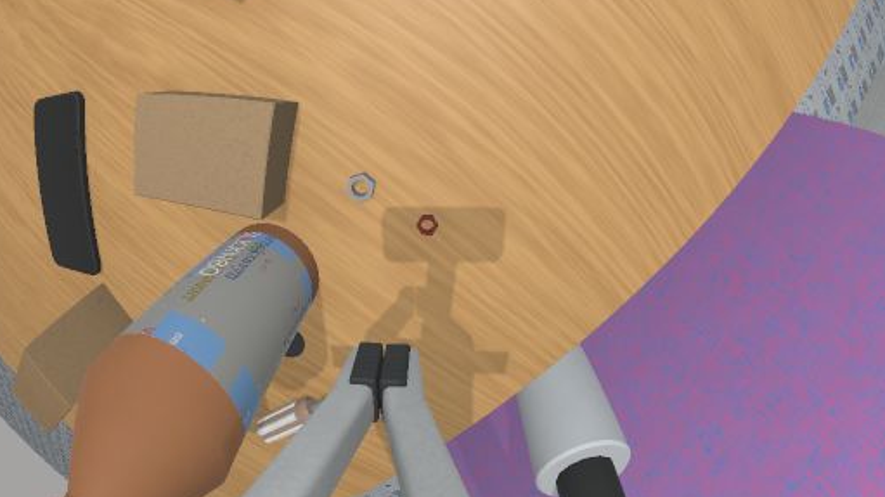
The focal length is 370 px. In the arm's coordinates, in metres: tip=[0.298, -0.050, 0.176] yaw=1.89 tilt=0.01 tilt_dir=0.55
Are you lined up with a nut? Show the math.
Nut: pixel (426, 231)
Where the gripper would land: (410, 222)
Error right in the picture ≈ 0.009 m
Error up in the picture ≈ -0.003 m
Picture right, in the arm's axes = (cos(yaw), sin(yaw)) = (cos(1.89), sin(1.89)) = (-0.314, 0.949)
Picture up, in the arm's axes = (-sin(yaw), cos(yaw)) = (-0.949, -0.314)
Move = error right × picture right + error up × picture up = 0.009 × (-0.314, 0.949) + (-0.003) × (-0.949, -0.314) = (0.000, 0.009) m
New position = tip + move = (0.298, -0.050) + (0.000, 0.009) = (0.298, -0.041) m
Length of the move = √(0.000² + 0.009²) = 0.009 m
Lined up (within 0.02 m)? 0.009 < 0.02, so yes
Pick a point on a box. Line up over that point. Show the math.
Box: pixel (213, 151)
Where the gripper would land: (410, 222)
Error right in the picture ≈ -0.091 m
Error up in the picture ≈ 0.047 m
Picture right, in the arm's axes = (cos(yaw), sin(yaw)) = (cos(1.89), sin(1.89)) = (-0.314, 0.949)
Picture up, in the arm's axes = (-sin(yaw), cos(yaw)) = (-0.949, -0.314)
Move = error right × picture right + error up × picture up = -0.091 × (-0.314, 0.949) + 0.047 × (-0.949, -0.314) = (-0.016, -0.101) m
New position = tip + move = (0.298, -0.050) + (-0.016, -0.101) = (0.282, -0.151) m
Length of the move = √((-0.016)² + (-0.101)²) = 0.102 m
Lined up already (within 0.02 m)? 0.102 ≥ 0.02, so no
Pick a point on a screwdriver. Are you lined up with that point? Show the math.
Screwdriver: pixel (286, 419)
Where the gripper would land: (410, 222)
Error right in the picture ≈ -0.089 m
Error up in the picture ≈ -0.141 m
Picture right, in the arm's axes = (cos(yaw), sin(yaw)) = (cos(1.89), sin(1.89)) = (-0.314, 0.949)
Picture up, in the arm's axes = (-sin(yaw), cos(yaw)) = (-0.949, -0.314)
Move = error right × picture right + error up × picture up = -0.089 × (-0.314, 0.949) + (-0.141) × (-0.949, -0.314) = (0.162, -0.040) m
New position = tip + move = (0.298, -0.050) + (0.162, -0.040) = (0.460, -0.090) m
Length of the move = √(0.162² + (-0.040)²) = 0.167 m
Lined up (within 0.02 m)? 0.167 ≥ 0.02, so no
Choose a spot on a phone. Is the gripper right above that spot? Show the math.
Phone: pixel (66, 180)
Where the gripper would land: (410, 222)
Error right in the picture ≈ -0.251 m
Error up in the picture ≈ 0.043 m
Picture right, in the arm's axes = (cos(yaw), sin(yaw)) = (cos(1.89), sin(1.89)) = (-0.314, 0.949)
Picture up, in the arm's axes = (-sin(yaw), cos(yaw)) = (-0.949, -0.314)
Move = error right × picture right + error up × picture up = -0.251 × (-0.314, 0.949) + 0.043 × (-0.949, -0.314) = (0.038, -0.252) m
New position = tip + move = (0.298, -0.050) + (0.038, -0.252) = (0.336, -0.302) m
Length of the move = √(0.038² + (-0.252)²) = 0.255 m
Lined up (within 0.02 m)? 0.255 ≥ 0.02, so no
